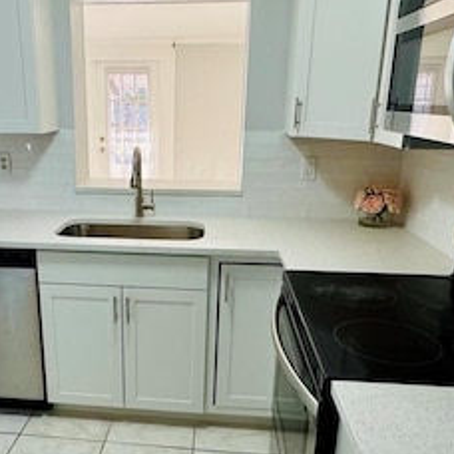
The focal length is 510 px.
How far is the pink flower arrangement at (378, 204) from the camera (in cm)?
244.1
